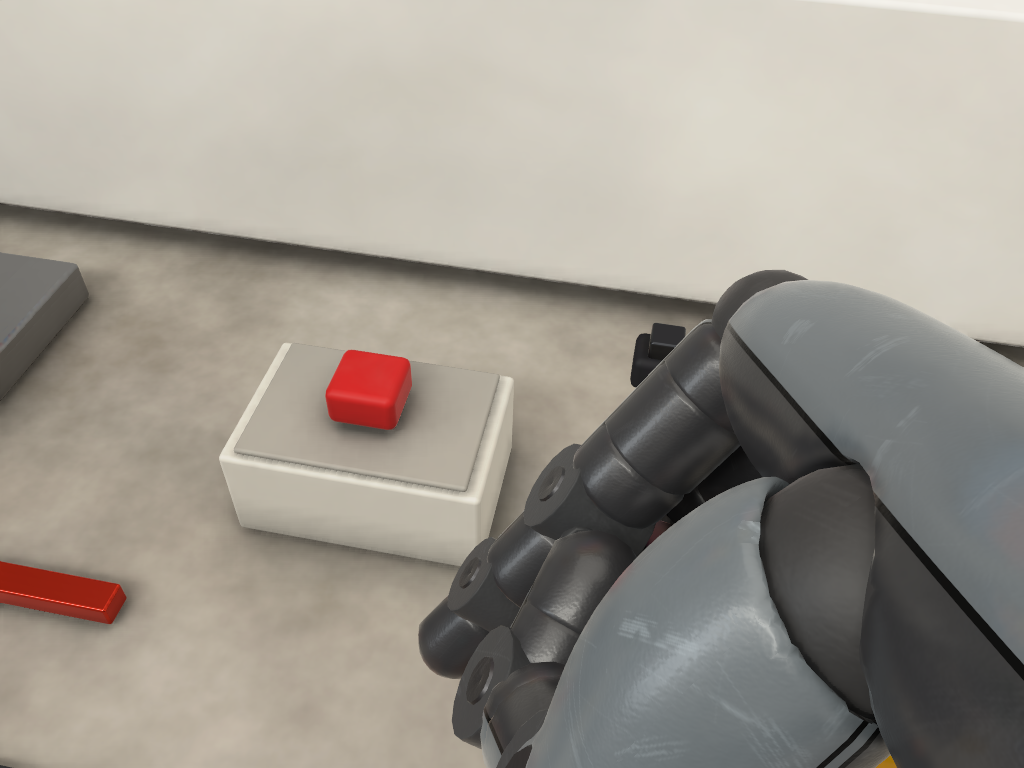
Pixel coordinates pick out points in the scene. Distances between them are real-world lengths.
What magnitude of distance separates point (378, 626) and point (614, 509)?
0.48 m

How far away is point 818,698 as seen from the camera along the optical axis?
80mm

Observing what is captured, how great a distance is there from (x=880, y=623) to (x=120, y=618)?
1.997 ft

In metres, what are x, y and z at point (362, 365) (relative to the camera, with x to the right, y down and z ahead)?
(-0.101, -0.012, 0.594)

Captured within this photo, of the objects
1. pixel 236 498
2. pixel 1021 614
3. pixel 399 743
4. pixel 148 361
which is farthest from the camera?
pixel 148 361

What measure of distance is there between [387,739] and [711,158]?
49.2 centimetres

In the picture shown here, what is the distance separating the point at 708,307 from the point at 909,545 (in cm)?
78.2

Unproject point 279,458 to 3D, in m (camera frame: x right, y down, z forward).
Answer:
(-0.154, 0.049, 0.582)

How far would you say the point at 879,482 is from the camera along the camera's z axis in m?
0.08

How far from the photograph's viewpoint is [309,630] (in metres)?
0.59

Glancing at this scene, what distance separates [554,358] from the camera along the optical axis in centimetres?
77.9

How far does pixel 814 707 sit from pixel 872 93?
2.161 feet

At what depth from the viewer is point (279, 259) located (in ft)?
2.86

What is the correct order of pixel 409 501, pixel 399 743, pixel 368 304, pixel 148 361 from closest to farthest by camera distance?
pixel 399 743 → pixel 409 501 → pixel 148 361 → pixel 368 304

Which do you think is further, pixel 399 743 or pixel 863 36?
pixel 863 36

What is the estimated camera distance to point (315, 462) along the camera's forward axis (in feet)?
1.90

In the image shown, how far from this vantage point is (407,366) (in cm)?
59.9

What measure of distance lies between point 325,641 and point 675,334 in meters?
0.30

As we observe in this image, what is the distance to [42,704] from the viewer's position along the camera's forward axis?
0.55m

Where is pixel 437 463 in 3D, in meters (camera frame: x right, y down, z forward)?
(-0.049, 0.052, 0.581)

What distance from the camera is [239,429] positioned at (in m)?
0.60

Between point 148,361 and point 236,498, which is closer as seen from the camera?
point 236,498

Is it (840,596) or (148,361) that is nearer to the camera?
(840,596)
